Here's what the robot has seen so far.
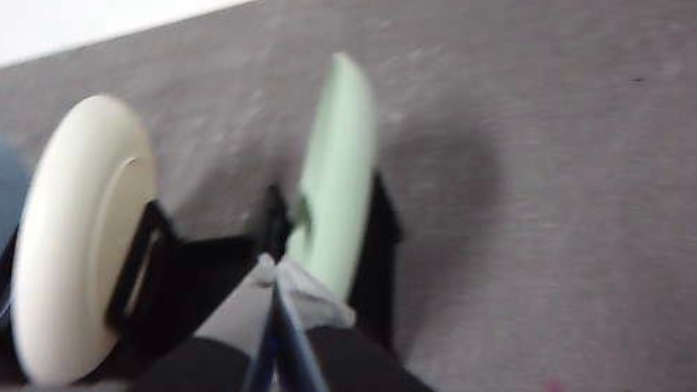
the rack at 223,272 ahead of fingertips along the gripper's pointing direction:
12.8 inches
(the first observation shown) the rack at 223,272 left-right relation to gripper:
left
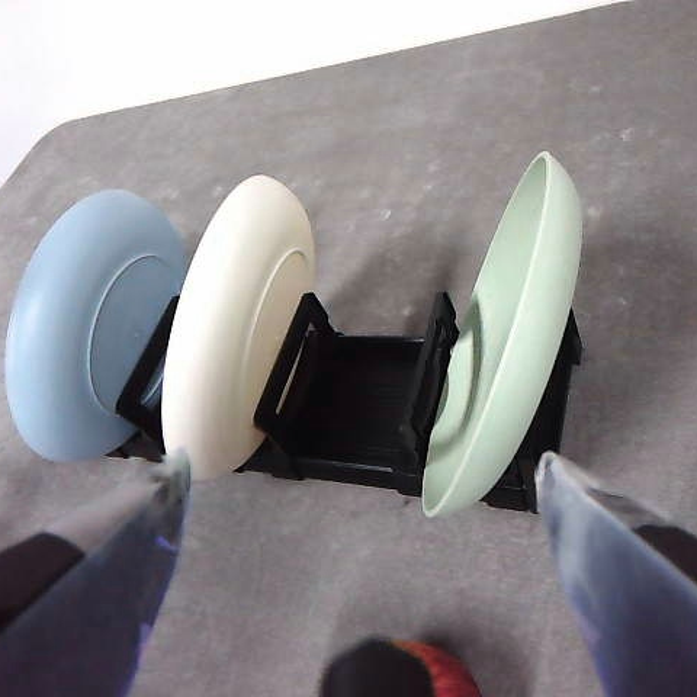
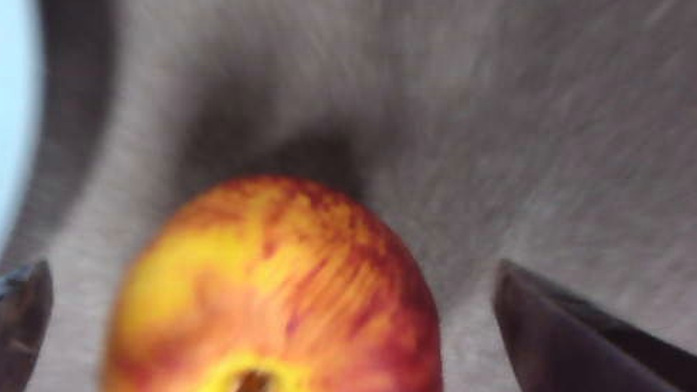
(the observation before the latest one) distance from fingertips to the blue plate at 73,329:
13.5 inches
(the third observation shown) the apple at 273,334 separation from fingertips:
1.0 inches
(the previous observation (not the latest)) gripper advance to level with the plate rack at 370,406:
12.2 inches
